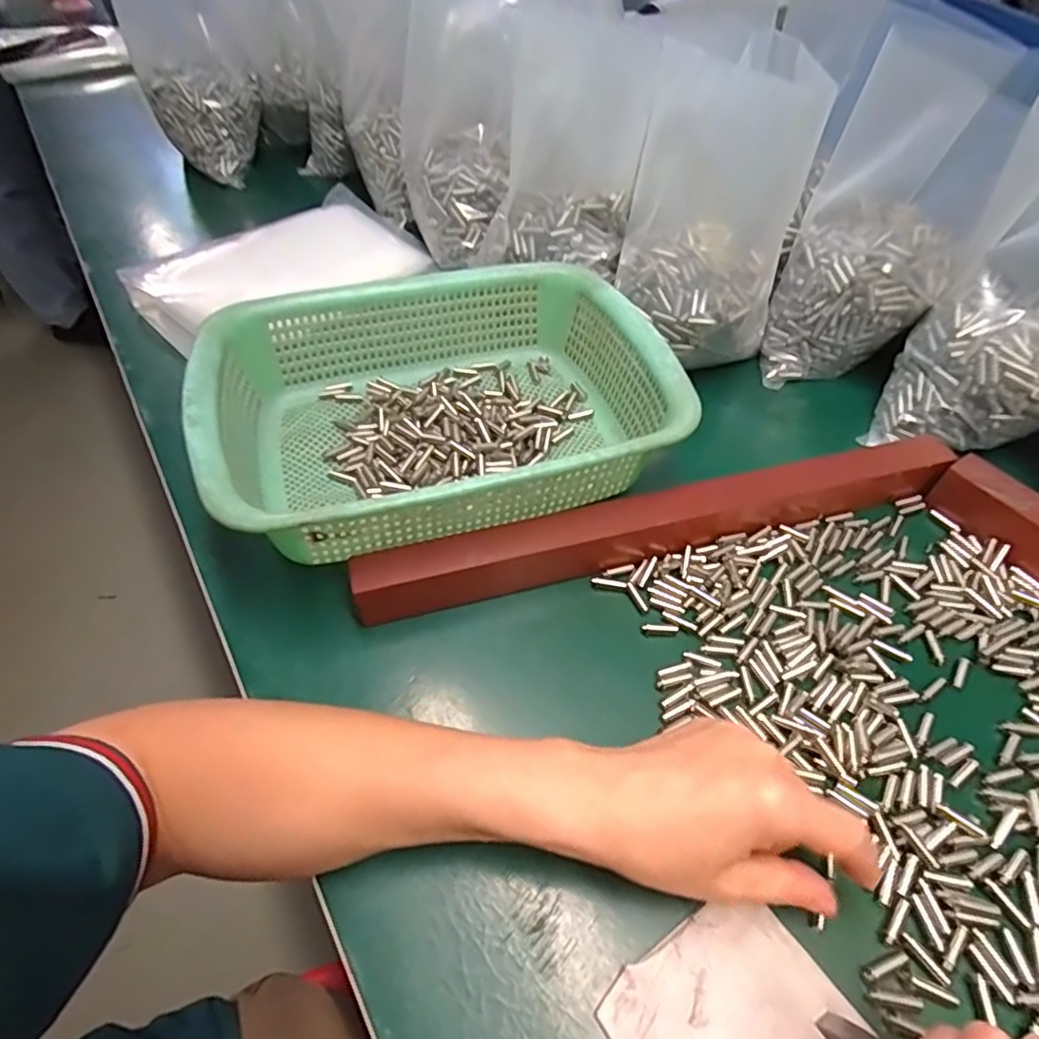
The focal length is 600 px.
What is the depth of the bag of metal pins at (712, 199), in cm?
45.3
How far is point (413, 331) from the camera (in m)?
0.375
